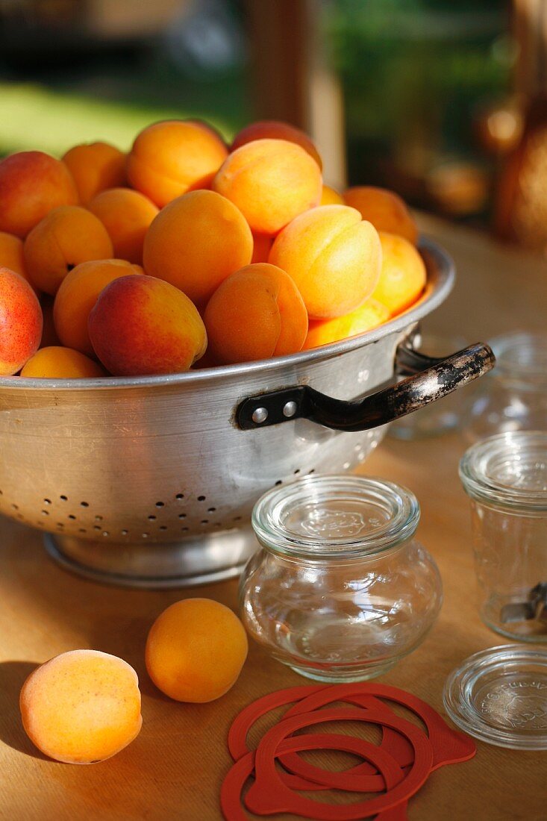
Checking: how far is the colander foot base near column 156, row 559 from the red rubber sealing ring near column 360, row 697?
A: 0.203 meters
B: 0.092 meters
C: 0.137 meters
C
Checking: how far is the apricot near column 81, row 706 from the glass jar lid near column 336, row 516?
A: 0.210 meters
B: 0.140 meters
B
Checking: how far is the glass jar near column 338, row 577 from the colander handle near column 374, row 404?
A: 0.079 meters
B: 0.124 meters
A
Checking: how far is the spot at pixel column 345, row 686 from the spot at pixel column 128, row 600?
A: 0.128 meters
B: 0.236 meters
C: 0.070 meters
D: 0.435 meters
A
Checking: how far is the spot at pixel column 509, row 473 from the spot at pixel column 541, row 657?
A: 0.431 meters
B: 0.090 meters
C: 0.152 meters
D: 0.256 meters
B
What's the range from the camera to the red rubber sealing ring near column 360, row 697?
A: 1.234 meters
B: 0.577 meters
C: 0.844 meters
B
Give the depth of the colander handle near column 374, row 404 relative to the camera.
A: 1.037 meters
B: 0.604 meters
B
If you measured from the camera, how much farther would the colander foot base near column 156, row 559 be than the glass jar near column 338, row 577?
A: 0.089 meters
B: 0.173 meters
A
